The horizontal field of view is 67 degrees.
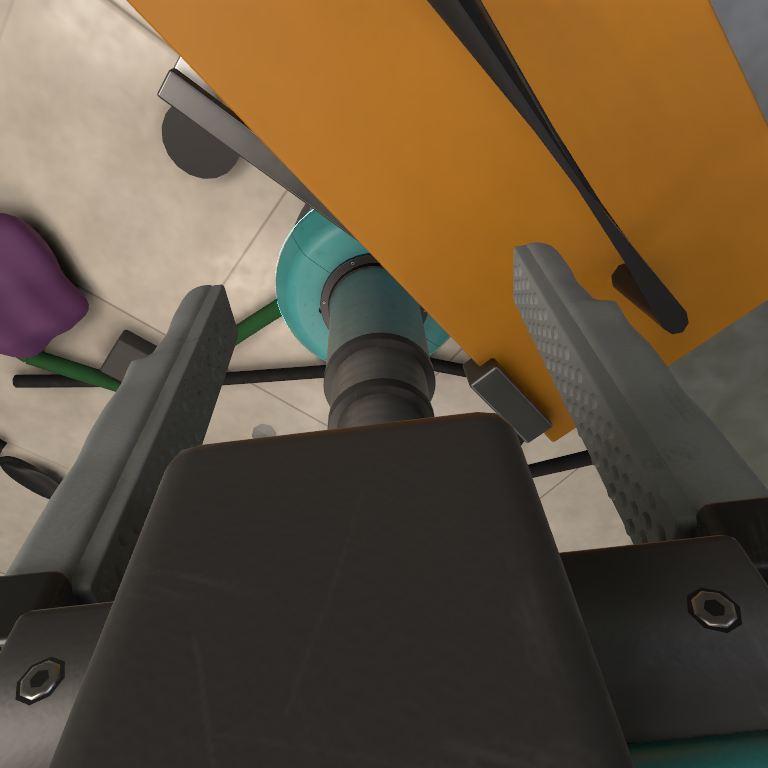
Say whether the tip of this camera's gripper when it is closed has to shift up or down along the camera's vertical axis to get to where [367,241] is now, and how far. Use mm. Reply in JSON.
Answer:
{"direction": "up", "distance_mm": 45}

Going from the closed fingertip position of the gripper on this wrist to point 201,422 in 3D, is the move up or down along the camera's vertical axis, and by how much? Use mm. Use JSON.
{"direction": "down", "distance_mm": 35}

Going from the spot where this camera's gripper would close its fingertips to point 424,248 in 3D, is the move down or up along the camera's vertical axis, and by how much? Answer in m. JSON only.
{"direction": "up", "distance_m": 0.042}

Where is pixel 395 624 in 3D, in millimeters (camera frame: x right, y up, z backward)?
(1, -15, -35)

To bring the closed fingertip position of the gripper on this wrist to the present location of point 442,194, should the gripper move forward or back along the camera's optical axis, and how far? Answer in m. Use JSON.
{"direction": "forward", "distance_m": 0.114}

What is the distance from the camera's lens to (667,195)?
288 millimetres

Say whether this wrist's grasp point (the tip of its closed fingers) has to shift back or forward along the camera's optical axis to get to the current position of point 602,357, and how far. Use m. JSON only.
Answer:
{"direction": "back", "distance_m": 0.057}

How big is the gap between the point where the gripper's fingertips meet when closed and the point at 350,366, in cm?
60.3

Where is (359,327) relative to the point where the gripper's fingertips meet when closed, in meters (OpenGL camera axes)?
(-0.031, 0.053, -0.651)

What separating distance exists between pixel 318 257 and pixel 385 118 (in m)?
0.740

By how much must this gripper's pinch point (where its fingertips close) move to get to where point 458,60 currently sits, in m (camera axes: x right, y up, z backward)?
(0.036, 0.113, -0.083)

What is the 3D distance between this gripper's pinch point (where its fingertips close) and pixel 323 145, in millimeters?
130

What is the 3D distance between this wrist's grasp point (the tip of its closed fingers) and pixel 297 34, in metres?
0.144

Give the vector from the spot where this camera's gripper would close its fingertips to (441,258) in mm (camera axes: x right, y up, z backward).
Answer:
(33, 38, -131)

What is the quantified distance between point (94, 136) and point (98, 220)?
0.608ft

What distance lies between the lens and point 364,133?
0.263m

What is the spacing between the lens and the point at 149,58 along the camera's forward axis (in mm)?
1152

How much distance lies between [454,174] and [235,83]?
0.105 m

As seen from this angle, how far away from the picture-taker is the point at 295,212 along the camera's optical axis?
133.9 cm

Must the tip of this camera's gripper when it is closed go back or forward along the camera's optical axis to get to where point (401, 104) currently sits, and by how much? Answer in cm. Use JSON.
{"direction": "forward", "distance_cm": 9.1}
